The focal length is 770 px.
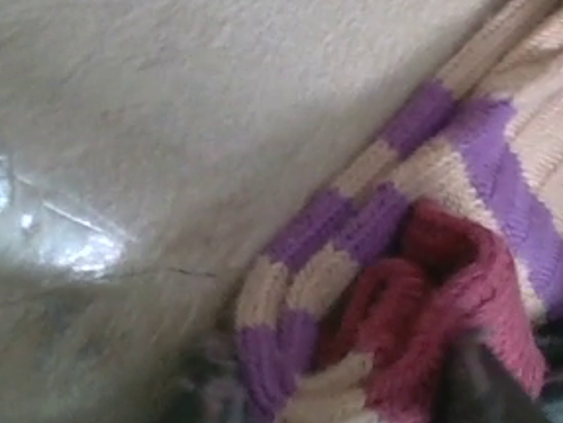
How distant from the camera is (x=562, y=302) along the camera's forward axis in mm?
128

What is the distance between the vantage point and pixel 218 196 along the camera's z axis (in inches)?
3.53

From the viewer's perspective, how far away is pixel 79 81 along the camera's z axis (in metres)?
0.074

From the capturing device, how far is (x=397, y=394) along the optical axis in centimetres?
8.4

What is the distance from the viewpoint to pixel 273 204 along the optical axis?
3.75 inches

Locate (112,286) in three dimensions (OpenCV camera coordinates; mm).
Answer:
(-18, 8, 84)

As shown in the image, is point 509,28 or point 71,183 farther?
point 509,28

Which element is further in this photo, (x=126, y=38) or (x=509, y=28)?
(x=509, y=28)

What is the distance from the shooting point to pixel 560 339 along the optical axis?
12.5 centimetres

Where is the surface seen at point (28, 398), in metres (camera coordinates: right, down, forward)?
(-0.026, 0.019, 0.083)

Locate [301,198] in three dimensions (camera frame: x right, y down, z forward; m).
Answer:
(0.003, -0.002, 0.098)

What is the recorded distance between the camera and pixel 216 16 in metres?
0.081

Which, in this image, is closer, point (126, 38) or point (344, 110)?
point (126, 38)

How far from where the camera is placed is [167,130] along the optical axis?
82 mm

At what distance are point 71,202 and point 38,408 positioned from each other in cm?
2.2

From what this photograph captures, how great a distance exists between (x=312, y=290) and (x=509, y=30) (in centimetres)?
4.9

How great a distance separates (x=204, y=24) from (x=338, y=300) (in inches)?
1.47

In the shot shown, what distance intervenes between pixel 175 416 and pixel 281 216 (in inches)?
1.15

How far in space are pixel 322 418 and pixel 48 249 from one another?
0.034m

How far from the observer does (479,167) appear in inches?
4.07

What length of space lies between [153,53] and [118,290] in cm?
2.6
